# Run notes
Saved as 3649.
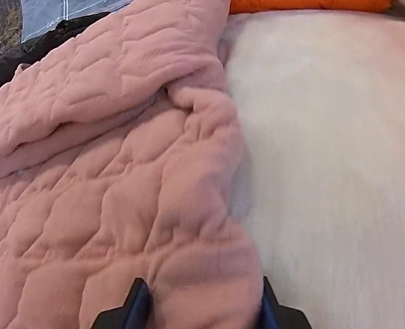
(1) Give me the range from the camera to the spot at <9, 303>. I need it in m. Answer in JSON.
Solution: {"value_m": 0.141}
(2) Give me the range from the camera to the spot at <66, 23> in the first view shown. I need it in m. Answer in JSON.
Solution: {"value_m": 0.434}
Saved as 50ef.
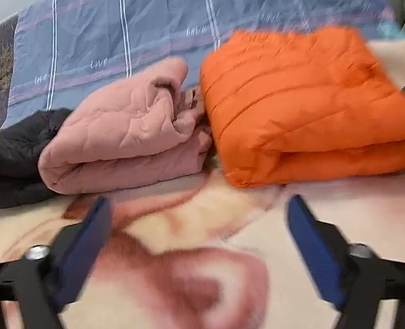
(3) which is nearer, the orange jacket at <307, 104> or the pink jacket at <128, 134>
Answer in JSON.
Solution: {"value": "orange jacket"}
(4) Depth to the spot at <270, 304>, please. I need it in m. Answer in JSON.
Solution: {"value_m": 0.172}
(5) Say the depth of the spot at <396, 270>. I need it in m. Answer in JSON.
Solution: {"value_m": 0.066}
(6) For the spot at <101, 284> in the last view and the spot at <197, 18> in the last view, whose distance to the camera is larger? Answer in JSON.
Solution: {"value": "spot at <197, 18> in the last view"}
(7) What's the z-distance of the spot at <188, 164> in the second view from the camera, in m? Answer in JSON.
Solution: {"value_m": 0.304}
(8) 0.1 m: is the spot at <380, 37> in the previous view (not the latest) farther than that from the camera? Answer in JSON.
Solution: {"value": true}
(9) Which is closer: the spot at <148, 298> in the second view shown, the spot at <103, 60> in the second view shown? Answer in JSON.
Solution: {"value": "spot at <148, 298> in the second view shown"}
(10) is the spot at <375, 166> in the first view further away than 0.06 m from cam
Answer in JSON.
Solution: {"value": true}
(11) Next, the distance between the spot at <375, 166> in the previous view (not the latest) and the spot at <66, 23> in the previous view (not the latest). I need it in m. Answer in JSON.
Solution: {"value_m": 0.509}
